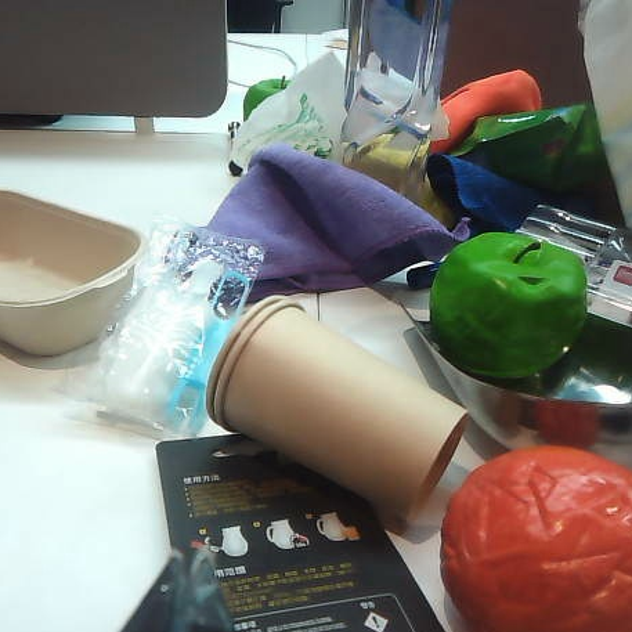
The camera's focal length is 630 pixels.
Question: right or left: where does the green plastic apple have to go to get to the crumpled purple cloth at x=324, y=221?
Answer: left

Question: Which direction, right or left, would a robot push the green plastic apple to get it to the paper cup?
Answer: left

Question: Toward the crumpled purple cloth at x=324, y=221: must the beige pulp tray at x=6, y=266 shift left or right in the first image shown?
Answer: right

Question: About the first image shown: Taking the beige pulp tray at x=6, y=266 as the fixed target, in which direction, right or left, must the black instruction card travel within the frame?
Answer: left

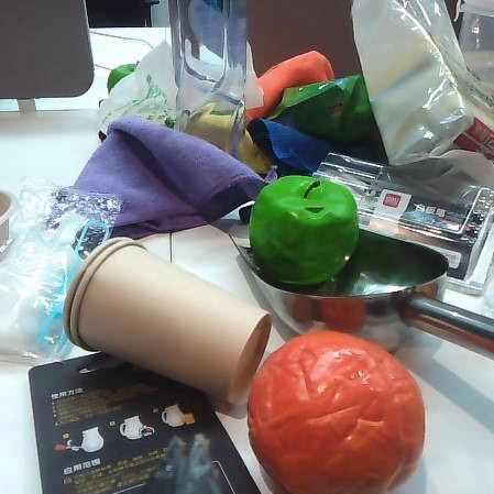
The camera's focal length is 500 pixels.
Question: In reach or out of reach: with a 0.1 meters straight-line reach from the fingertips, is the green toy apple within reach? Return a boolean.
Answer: false

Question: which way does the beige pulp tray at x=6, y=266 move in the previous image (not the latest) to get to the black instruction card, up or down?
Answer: down

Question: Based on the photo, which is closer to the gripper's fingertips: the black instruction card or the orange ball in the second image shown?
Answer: the orange ball

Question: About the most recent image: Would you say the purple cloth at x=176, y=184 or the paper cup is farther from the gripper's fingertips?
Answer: the purple cloth

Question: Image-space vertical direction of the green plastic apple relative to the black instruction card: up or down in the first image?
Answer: up

